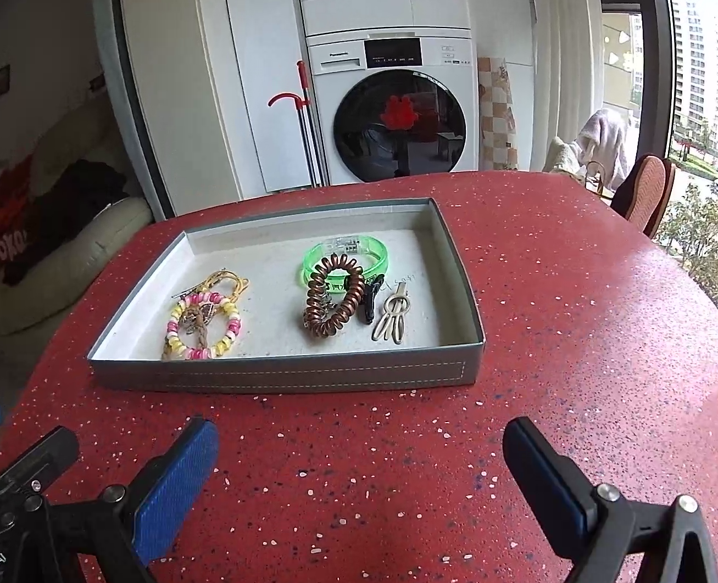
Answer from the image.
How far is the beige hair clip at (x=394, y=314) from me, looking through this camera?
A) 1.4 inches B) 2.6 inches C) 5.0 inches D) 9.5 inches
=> D
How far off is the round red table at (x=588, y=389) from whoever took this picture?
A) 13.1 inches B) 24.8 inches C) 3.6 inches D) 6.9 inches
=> D
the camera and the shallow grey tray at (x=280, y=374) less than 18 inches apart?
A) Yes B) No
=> A
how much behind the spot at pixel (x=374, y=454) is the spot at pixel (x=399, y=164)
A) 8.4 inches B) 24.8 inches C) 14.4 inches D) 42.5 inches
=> D
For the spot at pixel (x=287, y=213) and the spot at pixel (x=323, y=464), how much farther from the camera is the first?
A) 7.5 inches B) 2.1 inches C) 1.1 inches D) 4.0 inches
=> A
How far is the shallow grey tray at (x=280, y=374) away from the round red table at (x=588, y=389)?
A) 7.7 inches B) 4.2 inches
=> A
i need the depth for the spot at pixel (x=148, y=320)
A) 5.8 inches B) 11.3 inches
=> B
